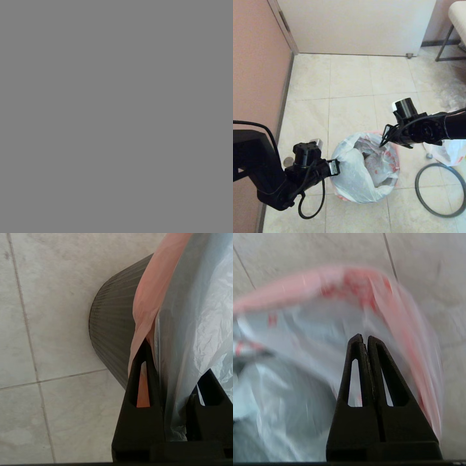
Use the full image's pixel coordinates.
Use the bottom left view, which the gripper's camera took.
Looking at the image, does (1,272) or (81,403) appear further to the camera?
(81,403)

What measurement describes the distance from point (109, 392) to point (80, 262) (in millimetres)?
233

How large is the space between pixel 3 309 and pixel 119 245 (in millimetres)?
209

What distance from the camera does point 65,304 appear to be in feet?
1.174

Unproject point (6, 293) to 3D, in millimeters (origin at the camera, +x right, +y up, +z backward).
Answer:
(-159, 82, -334)

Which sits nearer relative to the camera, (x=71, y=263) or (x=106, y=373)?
(x=71, y=263)

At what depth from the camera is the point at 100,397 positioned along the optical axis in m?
0.403

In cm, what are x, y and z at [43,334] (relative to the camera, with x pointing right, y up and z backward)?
(-11.5, 2.4, -35.7)

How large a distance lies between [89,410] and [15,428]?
0.121 m

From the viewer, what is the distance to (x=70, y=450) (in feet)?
1.333

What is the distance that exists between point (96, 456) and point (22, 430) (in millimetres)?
148

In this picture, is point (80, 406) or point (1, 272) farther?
point (80, 406)

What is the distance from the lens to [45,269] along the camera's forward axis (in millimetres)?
341

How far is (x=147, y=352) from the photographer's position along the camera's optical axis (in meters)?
0.109

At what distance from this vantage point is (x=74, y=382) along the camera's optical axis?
38.4 centimetres

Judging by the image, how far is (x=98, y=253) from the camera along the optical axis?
35.7cm

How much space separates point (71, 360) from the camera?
37.7cm
